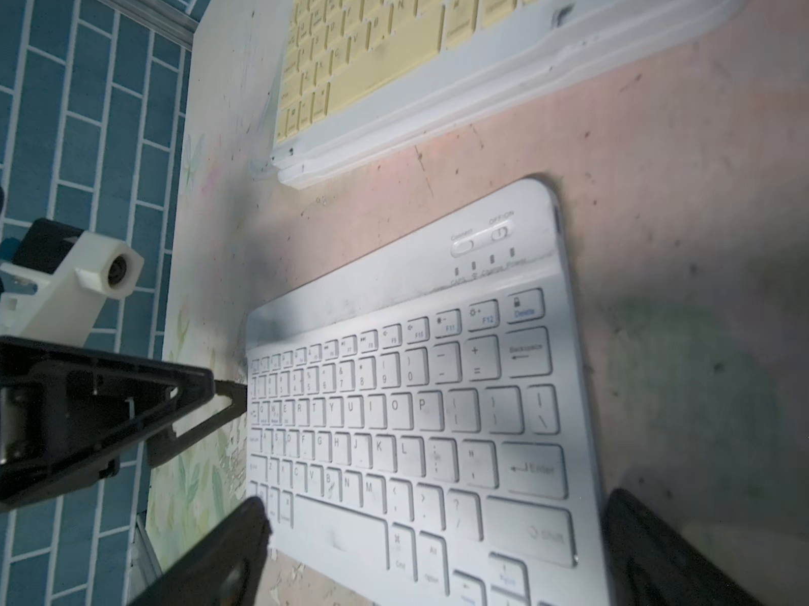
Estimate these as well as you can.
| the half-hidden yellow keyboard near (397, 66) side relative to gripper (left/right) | Left. |
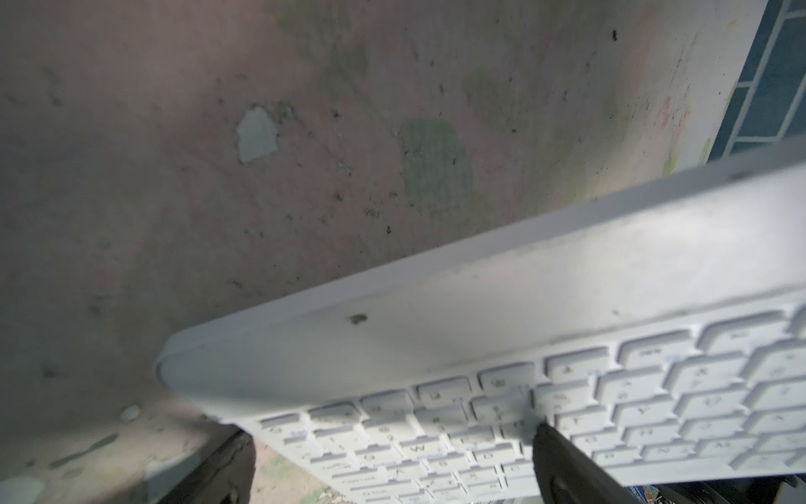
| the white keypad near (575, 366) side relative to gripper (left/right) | Right. |
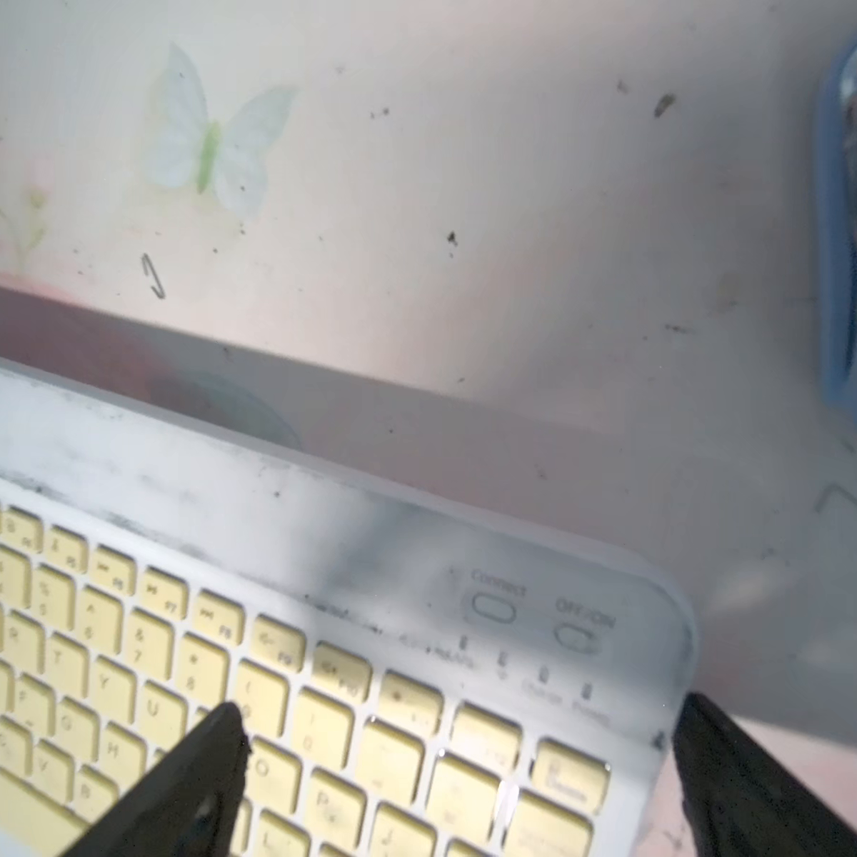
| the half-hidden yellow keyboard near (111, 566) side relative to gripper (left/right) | Left. |
